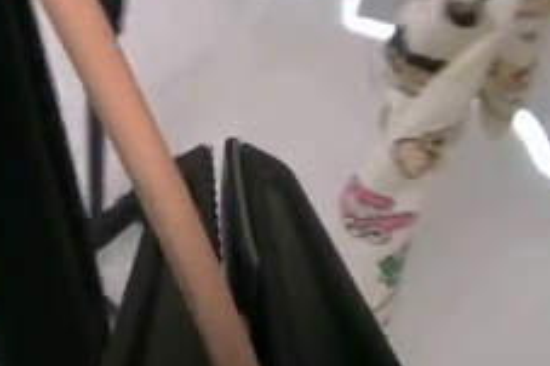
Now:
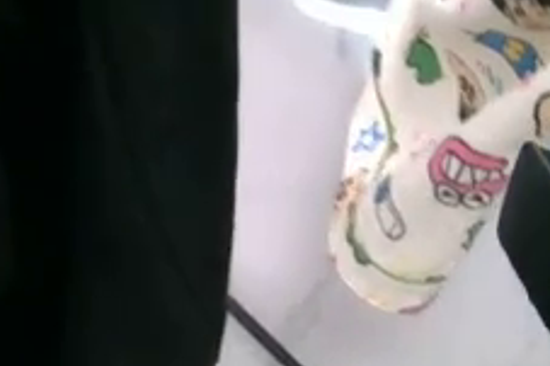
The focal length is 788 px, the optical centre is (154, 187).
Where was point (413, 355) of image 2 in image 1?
out of view
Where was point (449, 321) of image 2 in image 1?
[494, 343]
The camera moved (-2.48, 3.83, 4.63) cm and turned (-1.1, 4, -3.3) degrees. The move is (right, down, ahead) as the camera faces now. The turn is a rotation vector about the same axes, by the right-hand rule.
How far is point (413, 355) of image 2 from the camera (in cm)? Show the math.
In image 1: out of view, so can't triangulate
Estimated depth ≈ 114.3 cm
